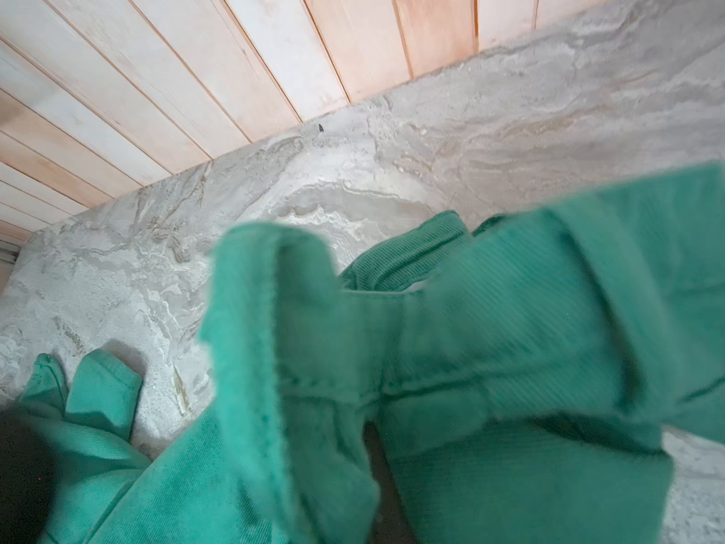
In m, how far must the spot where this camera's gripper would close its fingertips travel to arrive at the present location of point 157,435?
0.306

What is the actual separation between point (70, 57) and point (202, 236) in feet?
0.698

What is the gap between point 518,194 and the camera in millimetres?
237

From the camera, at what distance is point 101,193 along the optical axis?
1.605ft

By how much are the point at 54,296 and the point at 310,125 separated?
486 mm

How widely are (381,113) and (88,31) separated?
0.300 m

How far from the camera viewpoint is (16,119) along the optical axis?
364 mm

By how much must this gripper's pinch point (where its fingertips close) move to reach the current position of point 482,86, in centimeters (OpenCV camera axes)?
(11.3, -21.0, 18.7)

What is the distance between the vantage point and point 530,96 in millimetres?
260

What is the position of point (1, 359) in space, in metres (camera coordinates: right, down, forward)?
(-0.579, 0.131, 0.471)

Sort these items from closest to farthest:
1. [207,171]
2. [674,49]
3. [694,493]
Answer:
[694,493] < [674,49] < [207,171]

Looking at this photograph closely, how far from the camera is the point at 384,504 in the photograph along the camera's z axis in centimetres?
6.7

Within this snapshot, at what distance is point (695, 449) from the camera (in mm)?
160

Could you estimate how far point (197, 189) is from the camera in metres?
0.413

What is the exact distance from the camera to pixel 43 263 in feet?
1.729

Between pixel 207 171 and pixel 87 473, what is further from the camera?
pixel 207 171

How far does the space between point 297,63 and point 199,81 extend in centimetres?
11.9

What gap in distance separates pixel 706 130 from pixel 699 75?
44 millimetres

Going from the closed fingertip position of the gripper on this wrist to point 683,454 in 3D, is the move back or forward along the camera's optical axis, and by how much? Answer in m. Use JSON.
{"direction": "forward", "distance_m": 0.065}

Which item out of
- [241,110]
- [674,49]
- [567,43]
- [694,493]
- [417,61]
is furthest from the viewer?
[241,110]

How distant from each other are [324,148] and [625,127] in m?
0.262

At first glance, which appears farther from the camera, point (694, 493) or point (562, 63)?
point (562, 63)

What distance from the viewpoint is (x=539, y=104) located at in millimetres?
255

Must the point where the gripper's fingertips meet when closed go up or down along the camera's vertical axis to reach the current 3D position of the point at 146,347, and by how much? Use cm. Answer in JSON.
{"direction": "down", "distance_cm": 3.2}

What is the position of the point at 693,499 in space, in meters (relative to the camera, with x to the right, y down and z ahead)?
(0.162, 0.104, 0.155)

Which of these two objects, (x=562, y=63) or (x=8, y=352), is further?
(x=8, y=352)

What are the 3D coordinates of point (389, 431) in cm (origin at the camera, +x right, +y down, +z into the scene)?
(1.0, 5.7, 11.8)
